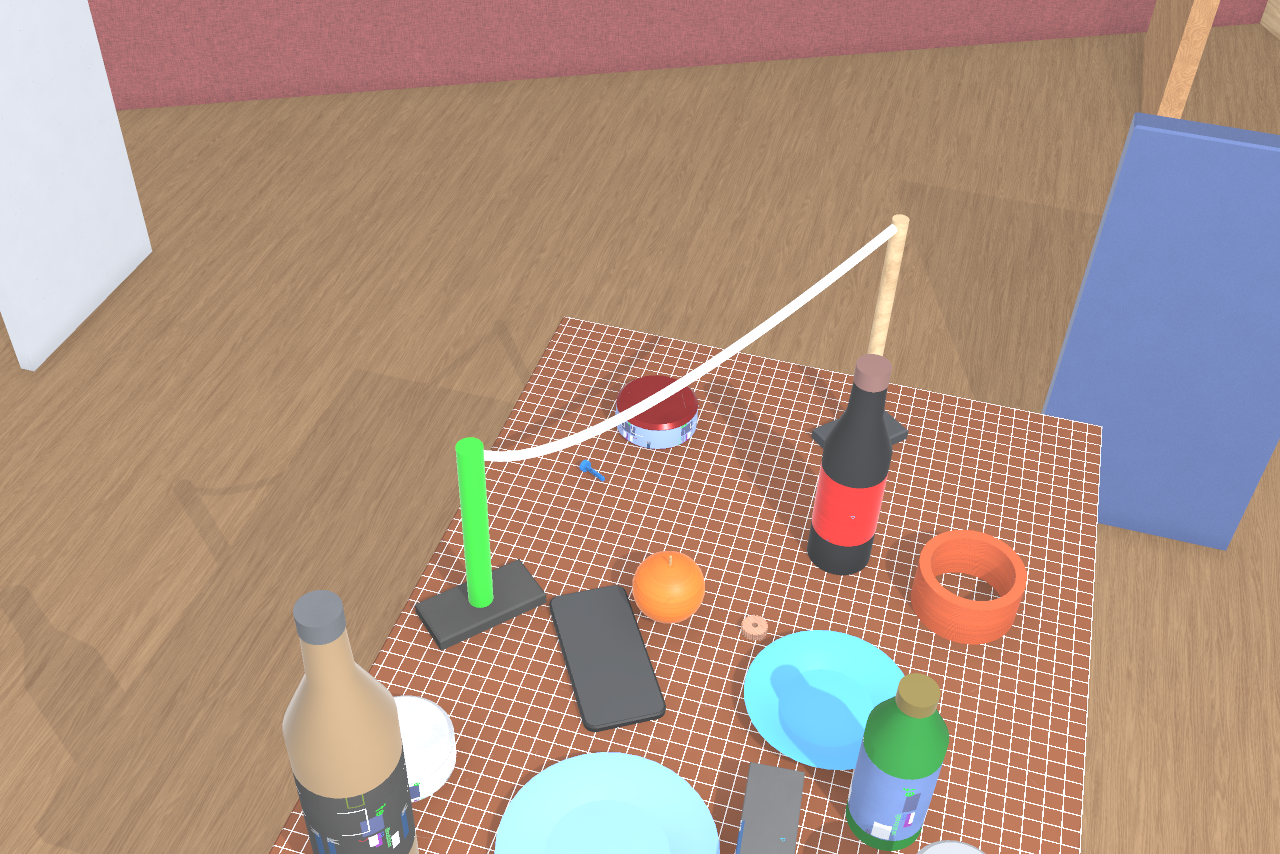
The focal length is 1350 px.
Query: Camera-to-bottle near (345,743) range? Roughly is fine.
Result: Around 0.9 metres.
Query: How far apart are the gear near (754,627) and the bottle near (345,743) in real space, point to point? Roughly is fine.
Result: approx 0.4 metres
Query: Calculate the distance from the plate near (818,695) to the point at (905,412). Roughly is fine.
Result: Looks like 0.4 metres.
